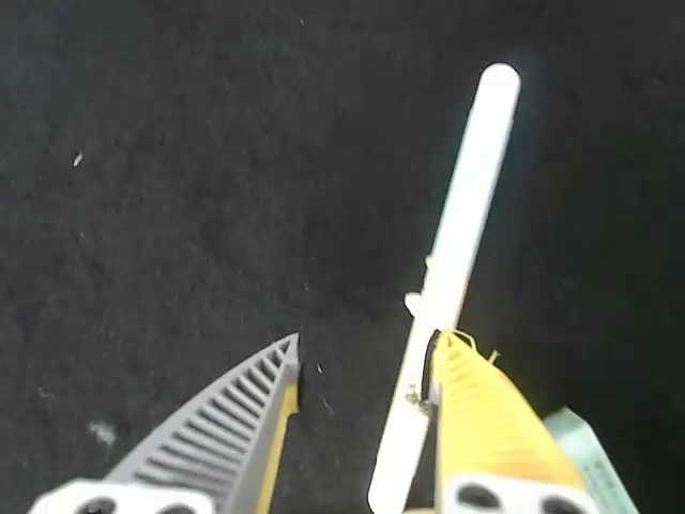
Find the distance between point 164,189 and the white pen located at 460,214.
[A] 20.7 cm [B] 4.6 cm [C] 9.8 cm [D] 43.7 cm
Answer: [C]
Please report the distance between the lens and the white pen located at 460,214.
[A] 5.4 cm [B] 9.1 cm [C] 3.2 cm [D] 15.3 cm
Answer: [D]
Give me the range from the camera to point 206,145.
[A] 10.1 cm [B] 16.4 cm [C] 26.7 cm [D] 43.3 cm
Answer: [B]
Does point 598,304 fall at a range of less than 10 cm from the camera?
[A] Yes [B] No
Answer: [B]
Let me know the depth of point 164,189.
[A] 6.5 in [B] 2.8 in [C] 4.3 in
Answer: [A]
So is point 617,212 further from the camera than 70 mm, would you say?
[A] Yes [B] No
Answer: [A]
